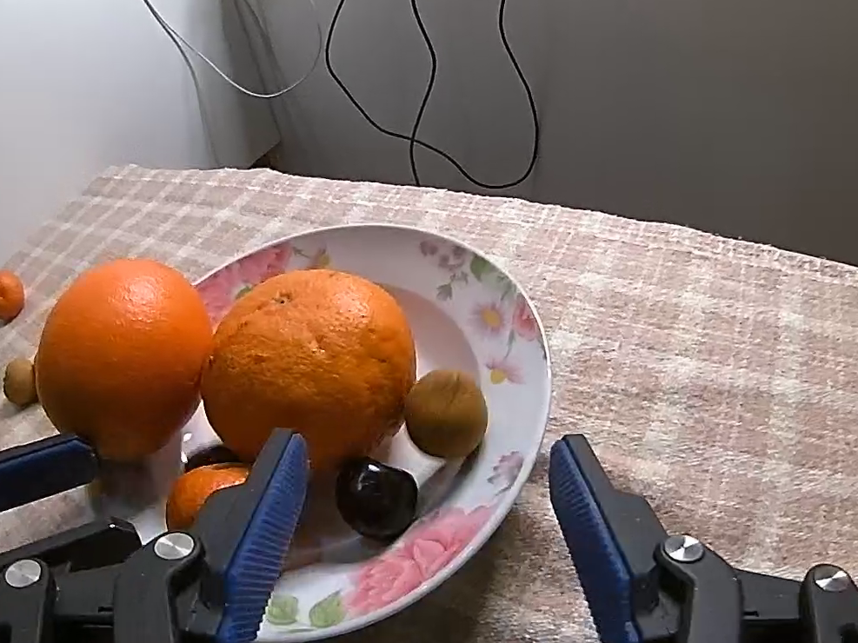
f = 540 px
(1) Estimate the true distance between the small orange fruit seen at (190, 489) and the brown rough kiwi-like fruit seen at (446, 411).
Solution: 7.7 cm
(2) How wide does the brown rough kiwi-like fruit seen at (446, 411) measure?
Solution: 2.4 cm
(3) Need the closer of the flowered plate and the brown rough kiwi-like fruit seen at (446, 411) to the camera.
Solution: The brown rough kiwi-like fruit
